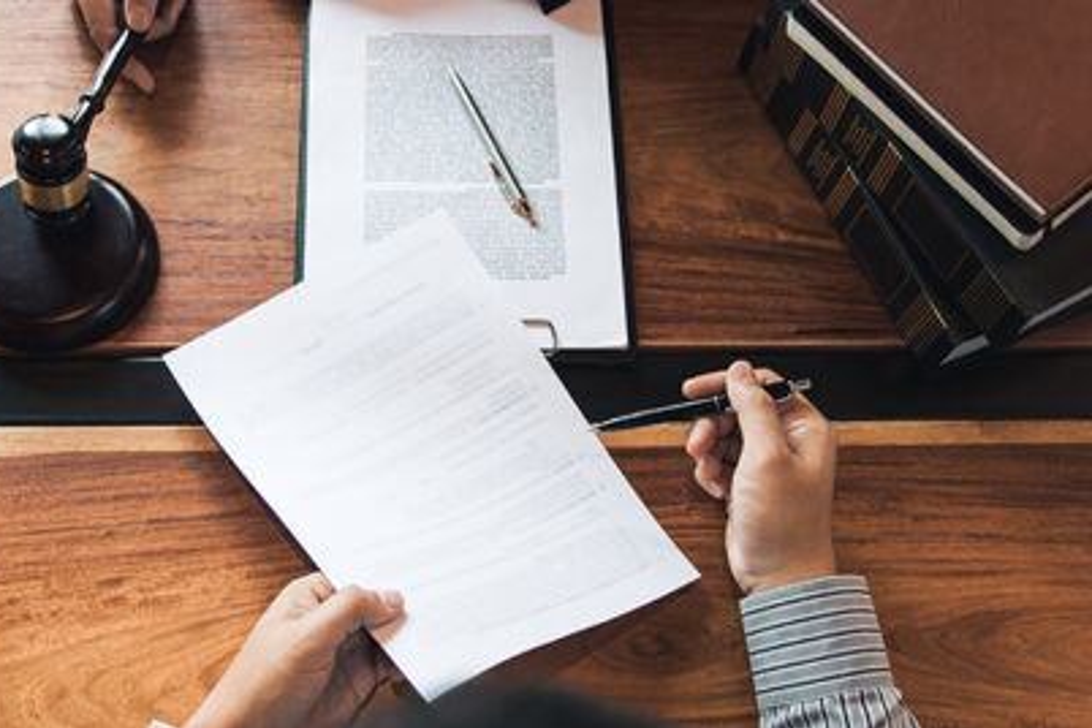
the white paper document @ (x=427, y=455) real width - 0.193 metres
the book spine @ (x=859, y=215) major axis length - 0.248 metres
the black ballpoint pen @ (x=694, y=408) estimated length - 0.142 metres
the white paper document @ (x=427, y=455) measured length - 0.289 metres
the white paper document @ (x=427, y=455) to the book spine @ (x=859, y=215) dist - 0.334 metres
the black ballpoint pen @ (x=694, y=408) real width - 0.011 metres
